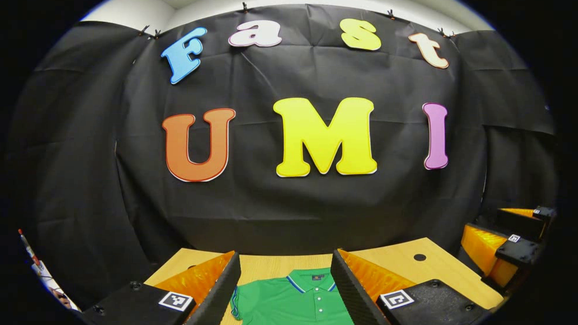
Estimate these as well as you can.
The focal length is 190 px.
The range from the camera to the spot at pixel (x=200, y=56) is 63.7 cm.
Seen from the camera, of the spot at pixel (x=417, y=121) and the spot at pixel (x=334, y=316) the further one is the spot at pixel (x=417, y=121).
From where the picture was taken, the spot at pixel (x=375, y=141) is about 63.2 cm away.
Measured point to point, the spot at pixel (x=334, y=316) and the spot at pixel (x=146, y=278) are 84.0 cm apart.
